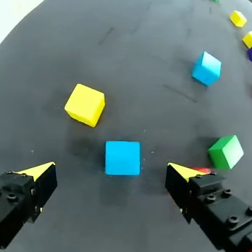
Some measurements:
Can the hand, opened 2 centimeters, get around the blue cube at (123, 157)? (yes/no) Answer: No.
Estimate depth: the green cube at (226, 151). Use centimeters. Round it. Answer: Around 13 centimeters.
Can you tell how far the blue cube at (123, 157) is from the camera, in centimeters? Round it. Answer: Around 13 centimeters.
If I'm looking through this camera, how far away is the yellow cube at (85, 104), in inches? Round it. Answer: Around 6 inches.
